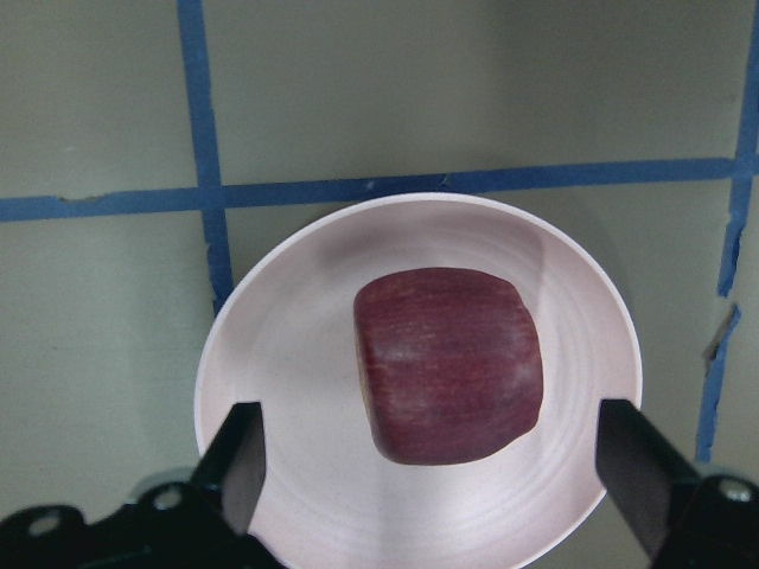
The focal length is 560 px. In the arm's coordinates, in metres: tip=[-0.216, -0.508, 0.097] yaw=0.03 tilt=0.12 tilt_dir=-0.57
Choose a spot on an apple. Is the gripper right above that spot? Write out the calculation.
Apple: pixel (447, 365)
Going straight down, the gripper lands at: (418, 379)
Offset right in the picture ≈ 0.010 m
Offset up in the picture ≈ 0.004 m
Picture right, in the arm's axes = (cos(yaw), sin(yaw)) = (cos(0.03), sin(0.03)) = (1.000, 0.030)
Picture up, in the arm's axes = (-sin(yaw), cos(yaw)) = (-0.030, 1.000)
Move = offset right · picture right + offset up · picture up = 0.010 · (1.000, 0.030) + 0.004 · (-0.030, 1.000) = (0.010, 0.004) m
Goal = tip + move = (-0.216, -0.508) + (0.010, 0.004) = (-0.206, -0.504) m
Distance to move = √(0.010² + 0.004²) = 0.011 m
Lined up (within 0.02 m)? 0.011 < 0.02, so yes
